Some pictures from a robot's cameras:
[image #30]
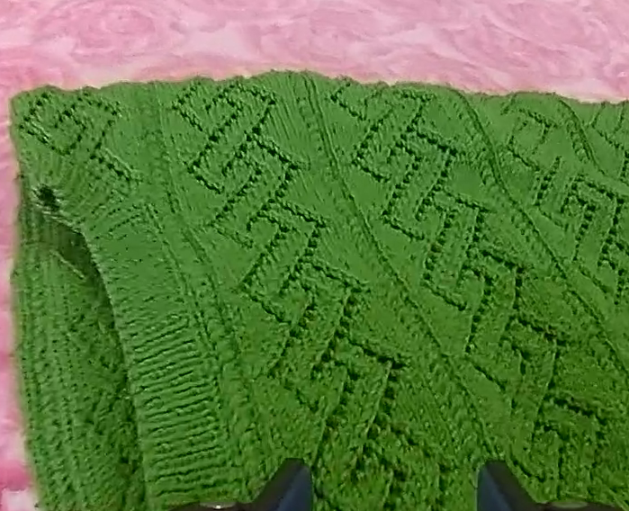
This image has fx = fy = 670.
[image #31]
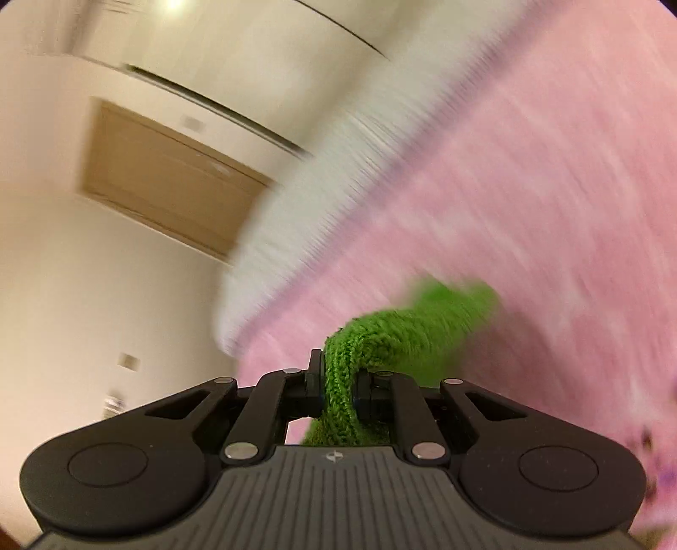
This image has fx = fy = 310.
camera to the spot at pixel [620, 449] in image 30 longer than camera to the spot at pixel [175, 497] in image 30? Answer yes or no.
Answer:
yes
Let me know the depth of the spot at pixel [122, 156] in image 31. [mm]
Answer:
Estimated at 1842 millimeters.
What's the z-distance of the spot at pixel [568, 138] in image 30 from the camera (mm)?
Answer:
Roughly 328 millimeters from the viewpoint.
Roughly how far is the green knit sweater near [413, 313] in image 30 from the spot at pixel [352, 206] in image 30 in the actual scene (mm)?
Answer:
Somewhere around 57 millimeters.
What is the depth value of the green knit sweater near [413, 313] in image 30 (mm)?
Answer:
Looks like 228 millimeters.
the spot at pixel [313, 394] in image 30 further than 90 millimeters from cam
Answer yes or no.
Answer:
yes
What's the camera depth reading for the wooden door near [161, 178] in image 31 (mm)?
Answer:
2015 millimeters from the camera.
